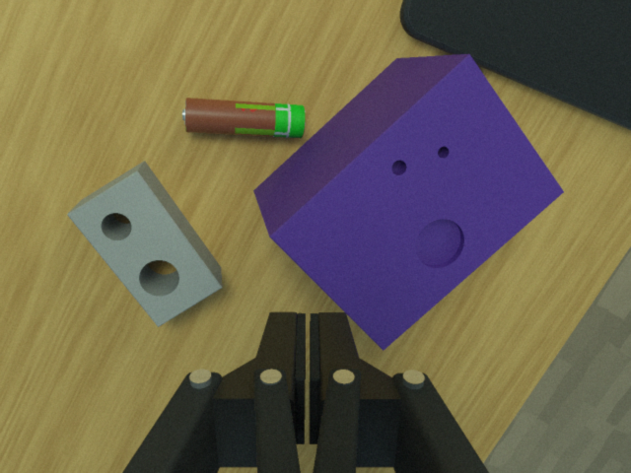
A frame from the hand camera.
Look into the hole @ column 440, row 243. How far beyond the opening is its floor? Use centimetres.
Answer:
0.3
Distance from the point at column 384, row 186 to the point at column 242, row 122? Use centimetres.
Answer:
7.5
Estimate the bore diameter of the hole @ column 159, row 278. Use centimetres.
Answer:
1.6
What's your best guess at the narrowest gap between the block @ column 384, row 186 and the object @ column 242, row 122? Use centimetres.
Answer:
0.4
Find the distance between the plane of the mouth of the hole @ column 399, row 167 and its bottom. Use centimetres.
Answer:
0.6
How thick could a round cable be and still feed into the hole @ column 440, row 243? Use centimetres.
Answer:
1.9
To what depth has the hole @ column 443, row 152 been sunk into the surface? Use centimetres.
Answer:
0.6
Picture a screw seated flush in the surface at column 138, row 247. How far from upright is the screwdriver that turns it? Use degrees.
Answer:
0
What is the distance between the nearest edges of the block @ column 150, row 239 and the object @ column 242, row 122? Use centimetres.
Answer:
2.3
